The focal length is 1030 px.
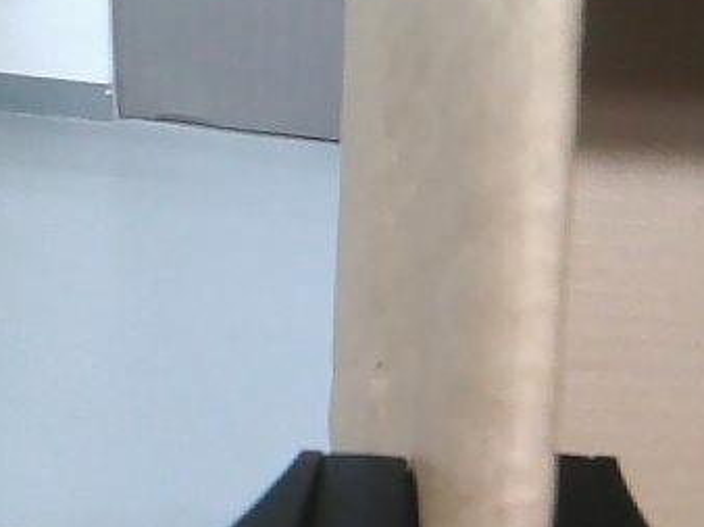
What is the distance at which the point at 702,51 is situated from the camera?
1.116 ft

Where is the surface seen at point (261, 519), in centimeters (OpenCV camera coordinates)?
(-0.9, 2.5, 10.1)

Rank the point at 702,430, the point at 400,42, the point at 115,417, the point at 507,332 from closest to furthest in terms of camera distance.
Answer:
the point at 507,332
the point at 400,42
the point at 702,430
the point at 115,417

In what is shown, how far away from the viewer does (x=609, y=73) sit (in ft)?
1.090

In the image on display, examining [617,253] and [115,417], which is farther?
[115,417]

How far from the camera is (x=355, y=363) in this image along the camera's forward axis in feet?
0.647

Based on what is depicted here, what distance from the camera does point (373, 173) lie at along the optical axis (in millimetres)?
183

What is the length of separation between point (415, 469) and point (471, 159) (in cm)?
3.5

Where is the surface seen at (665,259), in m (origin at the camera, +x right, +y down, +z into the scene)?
(0.104, -0.002, 0.336)

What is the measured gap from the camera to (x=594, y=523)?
98 millimetres

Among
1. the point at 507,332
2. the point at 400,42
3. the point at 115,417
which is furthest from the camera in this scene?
the point at 115,417

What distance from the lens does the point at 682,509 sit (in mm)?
331

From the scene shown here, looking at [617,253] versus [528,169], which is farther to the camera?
[617,253]

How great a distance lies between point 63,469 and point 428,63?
1493mm

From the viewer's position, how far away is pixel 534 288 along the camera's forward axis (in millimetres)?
100

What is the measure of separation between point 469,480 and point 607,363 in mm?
246

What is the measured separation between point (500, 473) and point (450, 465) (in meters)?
0.011

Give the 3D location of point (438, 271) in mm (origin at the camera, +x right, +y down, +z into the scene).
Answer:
(10, 1, 124)

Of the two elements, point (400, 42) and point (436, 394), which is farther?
point (400, 42)

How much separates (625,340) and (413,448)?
0.229m

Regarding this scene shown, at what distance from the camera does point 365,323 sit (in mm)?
185

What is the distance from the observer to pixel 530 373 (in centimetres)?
9.8

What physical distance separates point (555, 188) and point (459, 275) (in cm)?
1.7
